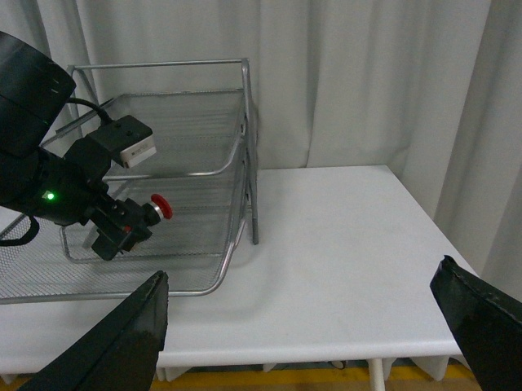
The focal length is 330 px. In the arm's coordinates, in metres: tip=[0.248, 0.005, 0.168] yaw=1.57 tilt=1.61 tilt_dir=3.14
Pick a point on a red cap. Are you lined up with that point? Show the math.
Red cap: pixel (161, 207)
Where the gripper would land, going straight down: below the image
Offset right in the image ≈ -0.126 m
Offset up in the image ≈ 0.247 m
Image right, in the arm's axes = (cos(yaw), sin(yaw)) = (cos(1.57), sin(1.57)) = (0.001, 1.000)
Image up, in the arm's axes = (-sin(yaw), cos(yaw)) = (-1.000, 0.001)
Move = offset right × image right + offset up × image up = -0.126 × (0.001, 1.000) + 0.247 × (-1.000, 0.001) = (-0.247, -0.126) m
Target = tip + move = (0.248, 0.005) + (-0.247, -0.126) = (0.001, -0.121) m
Distance to move = √((-0.247)² + (-0.126)²) = 0.277 m
Lined up (within 0.02 m)? 0.277 ≥ 0.02, so no
